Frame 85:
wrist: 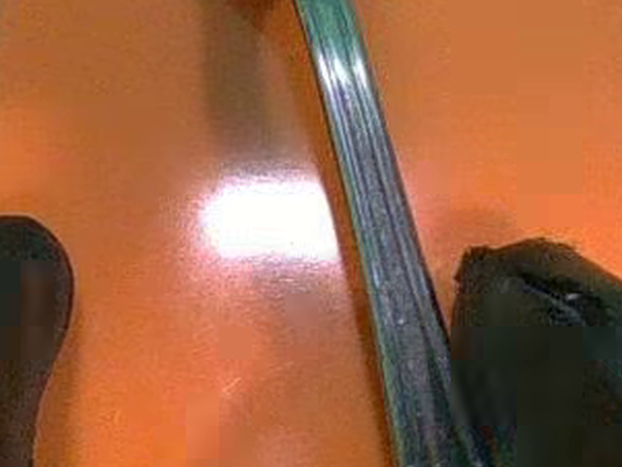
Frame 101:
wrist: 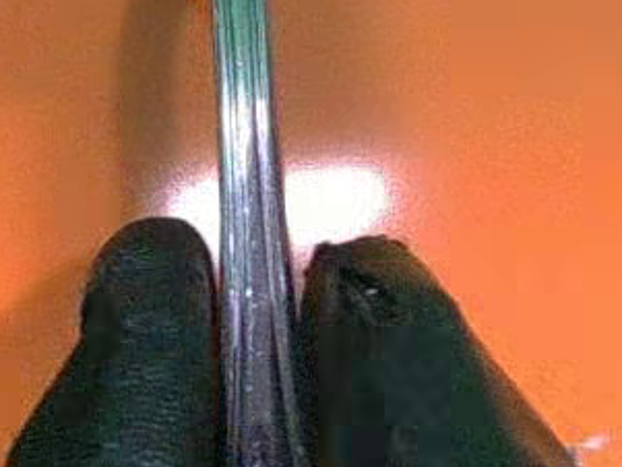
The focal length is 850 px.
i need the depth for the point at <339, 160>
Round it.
0.12 m
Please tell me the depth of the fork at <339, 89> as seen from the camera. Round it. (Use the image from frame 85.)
0.11 m
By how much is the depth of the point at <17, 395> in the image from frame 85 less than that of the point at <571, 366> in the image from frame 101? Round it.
0.03 m
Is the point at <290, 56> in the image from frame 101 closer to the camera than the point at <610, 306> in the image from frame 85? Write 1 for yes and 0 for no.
0
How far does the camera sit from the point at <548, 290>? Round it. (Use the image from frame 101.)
0.11 m
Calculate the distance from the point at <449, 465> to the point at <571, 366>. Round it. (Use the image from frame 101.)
0.05 m
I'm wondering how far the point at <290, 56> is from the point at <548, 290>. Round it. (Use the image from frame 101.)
0.05 m
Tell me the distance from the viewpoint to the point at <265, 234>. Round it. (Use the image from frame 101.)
0.10 m
